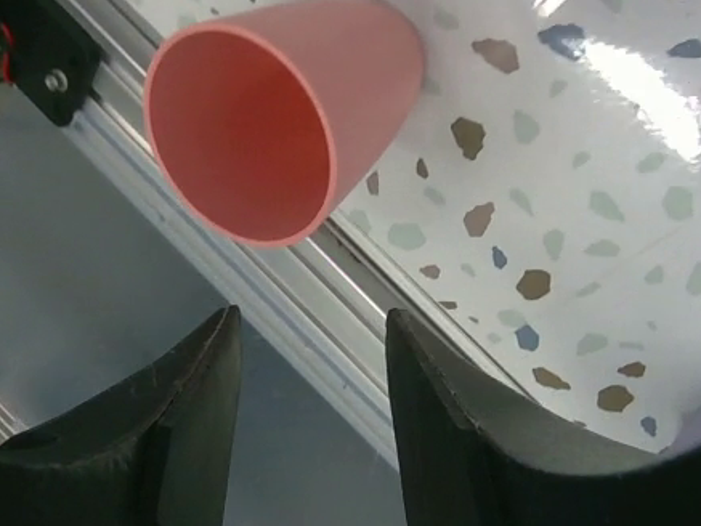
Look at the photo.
Query: Can you tell how far the red cup at (x=273, y=117) is from the camera? Round it.
Result: About 10 in.
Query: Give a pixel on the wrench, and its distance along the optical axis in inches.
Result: I can't see the wrench here.
Query: Does the camera see the spot at (x=337, y=388) at a greater distance than the spot at (x=591, y=69)? Answer yes or no.
Result: Yes.
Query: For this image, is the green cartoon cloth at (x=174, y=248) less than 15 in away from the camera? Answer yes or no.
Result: I don't see any green cartoon cloth in this image.
Query: Please report the distance between the lens and the spot at (x=312, y=80). Round it.
Result: About 7 in.
